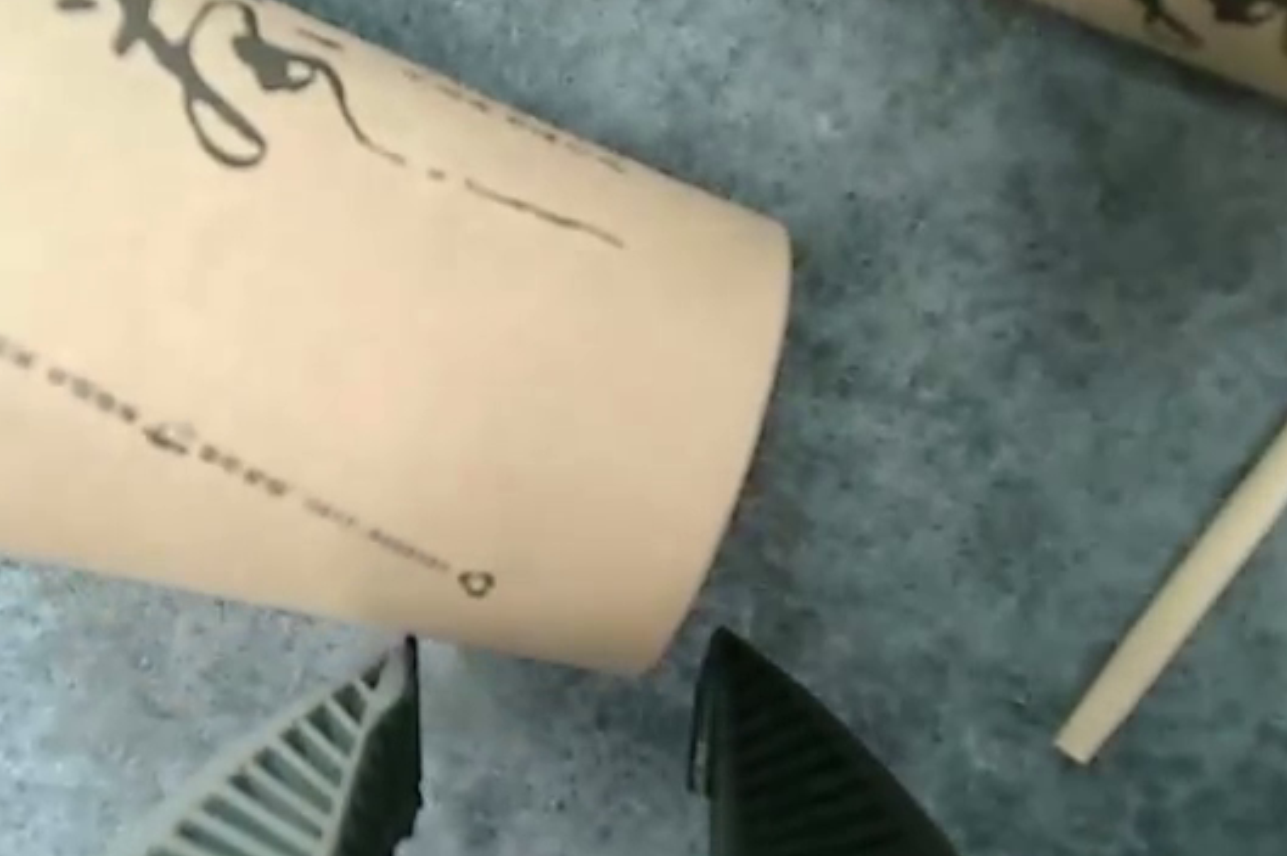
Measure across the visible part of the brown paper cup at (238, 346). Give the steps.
Physical size ≈ 5.5 cm
Endpoints: (197, 587), (297, 12)
Size in pixels = sqrt((297 - 197)^2 + (587 - 12)^2) = 584 px
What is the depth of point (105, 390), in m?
0.095
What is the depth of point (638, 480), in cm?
10.0
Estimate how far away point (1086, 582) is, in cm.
14.7
